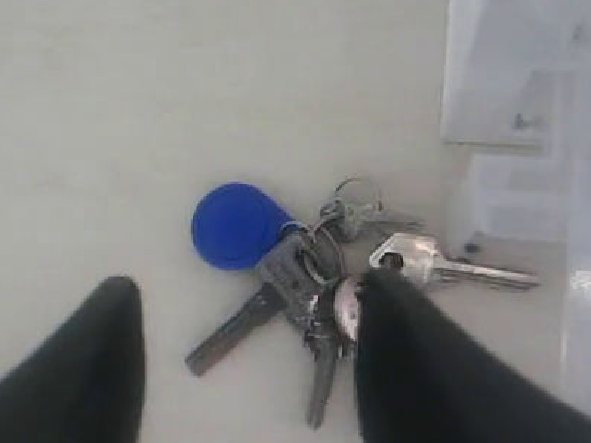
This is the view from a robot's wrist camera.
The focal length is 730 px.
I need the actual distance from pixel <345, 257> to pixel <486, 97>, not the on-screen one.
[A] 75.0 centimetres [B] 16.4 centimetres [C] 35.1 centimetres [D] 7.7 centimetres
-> D
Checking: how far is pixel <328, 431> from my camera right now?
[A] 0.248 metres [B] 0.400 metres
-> A
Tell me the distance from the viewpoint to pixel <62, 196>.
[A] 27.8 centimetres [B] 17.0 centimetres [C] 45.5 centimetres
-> A
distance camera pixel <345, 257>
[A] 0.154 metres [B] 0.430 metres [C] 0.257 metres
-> C
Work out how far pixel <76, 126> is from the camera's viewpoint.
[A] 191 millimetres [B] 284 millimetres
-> B
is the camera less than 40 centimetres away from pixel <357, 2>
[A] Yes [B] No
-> A
